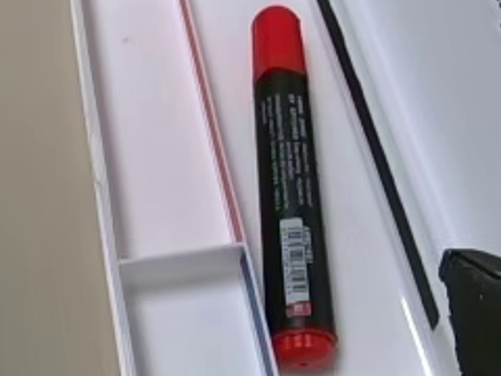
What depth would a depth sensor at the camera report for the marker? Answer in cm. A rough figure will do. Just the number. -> 22
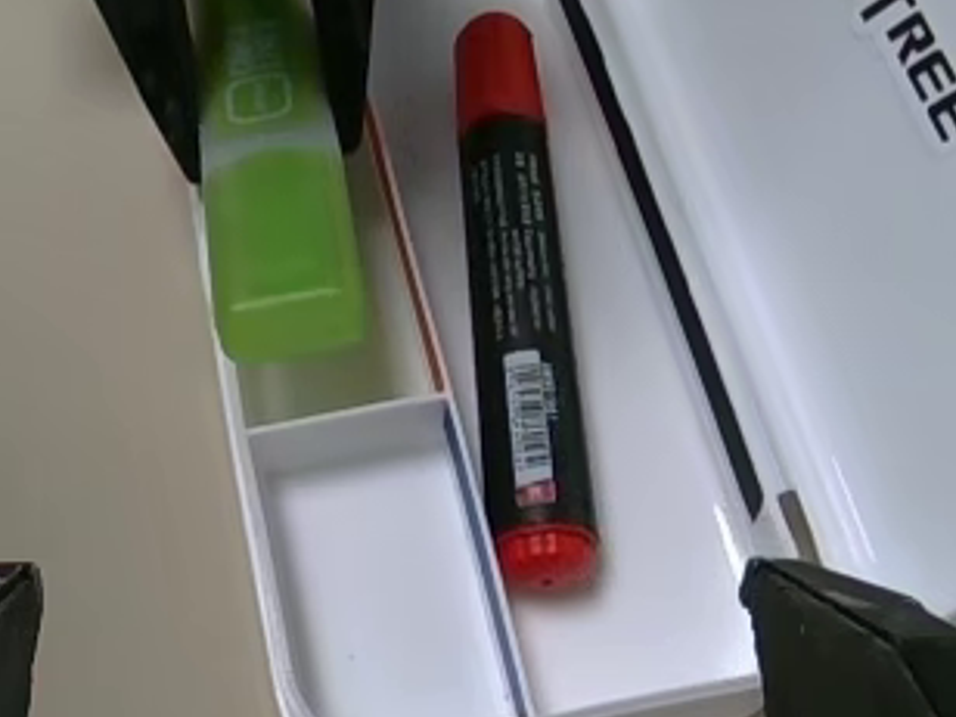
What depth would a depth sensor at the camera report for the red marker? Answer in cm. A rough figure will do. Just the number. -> 21
